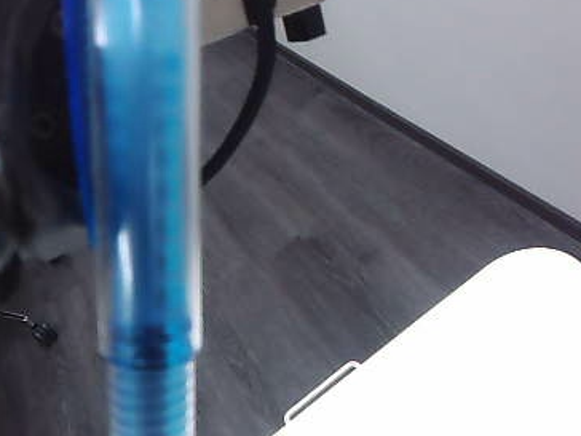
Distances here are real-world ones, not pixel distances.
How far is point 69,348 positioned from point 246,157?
2.784 feet

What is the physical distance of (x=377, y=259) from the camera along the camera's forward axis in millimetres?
1786

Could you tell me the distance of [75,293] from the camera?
2.38 meters

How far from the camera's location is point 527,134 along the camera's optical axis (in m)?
1.45

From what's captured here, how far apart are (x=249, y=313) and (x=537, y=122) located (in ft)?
2.77

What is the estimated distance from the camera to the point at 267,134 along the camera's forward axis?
96.90 inches

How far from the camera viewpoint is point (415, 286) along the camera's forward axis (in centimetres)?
166.6

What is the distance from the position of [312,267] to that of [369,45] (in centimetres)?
58.2

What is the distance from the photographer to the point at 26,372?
86.87 inches

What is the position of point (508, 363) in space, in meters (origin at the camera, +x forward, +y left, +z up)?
(0.592, -0.173, -0.116)

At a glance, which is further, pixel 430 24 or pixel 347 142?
pixel 347 142

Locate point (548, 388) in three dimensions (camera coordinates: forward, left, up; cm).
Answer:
(56.1, -19.3, -12.9)

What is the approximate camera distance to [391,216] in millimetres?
1868

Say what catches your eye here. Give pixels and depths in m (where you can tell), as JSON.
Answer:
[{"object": "cap", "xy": [120, 42]}, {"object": "pen", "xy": [146, 380], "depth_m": 0.086}]

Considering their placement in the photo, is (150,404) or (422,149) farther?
(422,149)

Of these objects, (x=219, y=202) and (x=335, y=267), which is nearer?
(x=335, y=267)

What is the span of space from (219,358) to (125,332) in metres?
1.77

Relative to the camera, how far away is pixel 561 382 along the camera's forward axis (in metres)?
0.56
